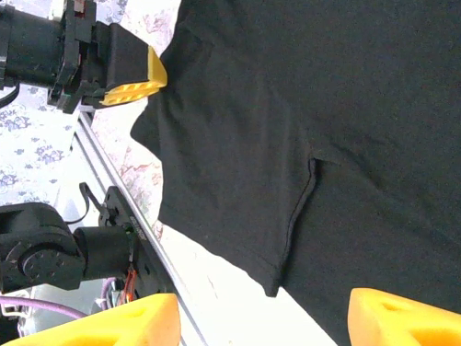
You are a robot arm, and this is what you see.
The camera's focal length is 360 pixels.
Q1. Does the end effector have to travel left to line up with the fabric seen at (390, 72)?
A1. no

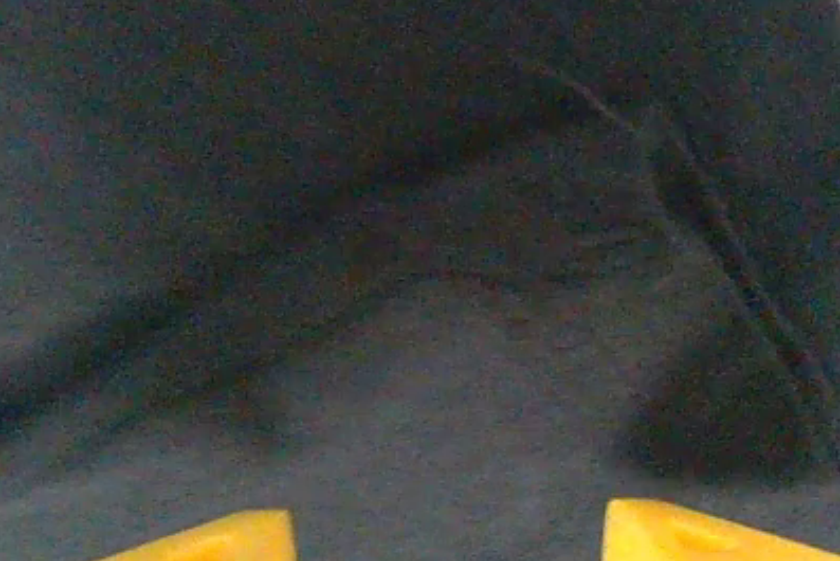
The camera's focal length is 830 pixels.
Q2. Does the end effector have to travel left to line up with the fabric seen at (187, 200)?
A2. yes

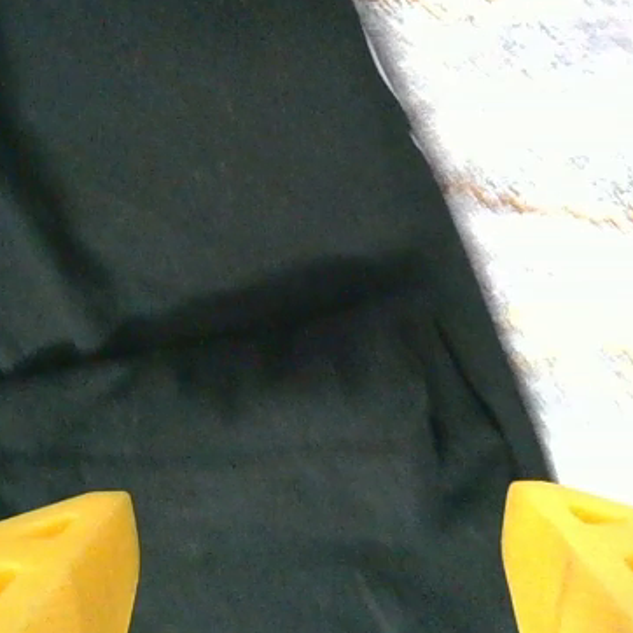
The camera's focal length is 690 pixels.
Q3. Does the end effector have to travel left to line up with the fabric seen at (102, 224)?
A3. yes

